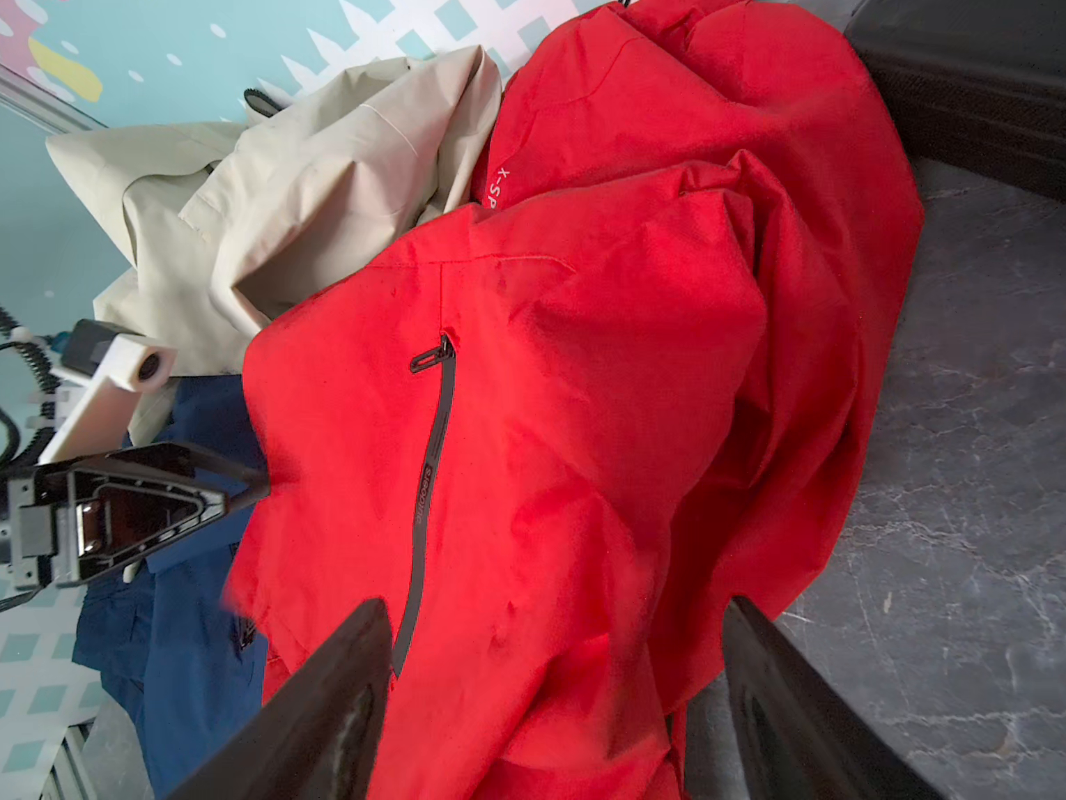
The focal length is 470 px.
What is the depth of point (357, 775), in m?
0.082
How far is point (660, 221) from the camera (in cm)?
16.4
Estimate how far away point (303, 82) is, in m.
0.544
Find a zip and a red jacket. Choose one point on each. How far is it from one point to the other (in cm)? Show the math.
Zip: pixel (444, 354), depth ~ 25.7 cm
Red jacket: pixel (561, 418), depth ~ 13.9 cm
Difference in the image plane ~ 6.6 cm
Depth difference = 25.7 - 13.9 = 11.8 cm
Total distance = sqrt(difference in the image plane**2 + depth difference**2) = sqrt(6.6**2 + 11.8**2) = 13.5 cm
